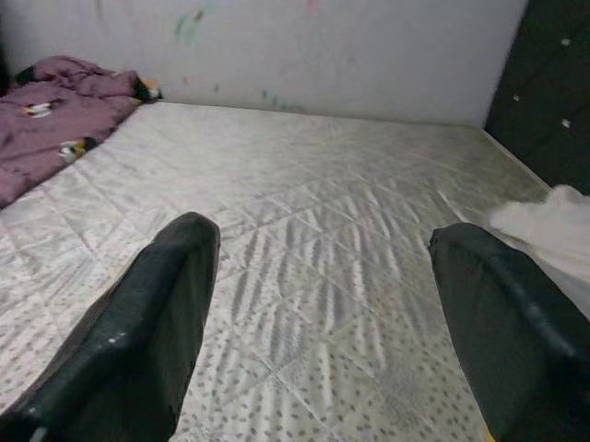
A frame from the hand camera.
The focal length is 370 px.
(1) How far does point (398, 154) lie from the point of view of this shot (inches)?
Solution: 46.1 inches
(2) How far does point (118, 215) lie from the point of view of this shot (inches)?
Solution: 31.1 inches
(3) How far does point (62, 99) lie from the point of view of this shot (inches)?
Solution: 48.9 inches
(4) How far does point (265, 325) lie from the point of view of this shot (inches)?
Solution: 22.4 inches
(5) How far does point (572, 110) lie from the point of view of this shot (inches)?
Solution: 38.6 inches
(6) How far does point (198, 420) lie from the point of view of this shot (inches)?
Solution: 17.4 inches
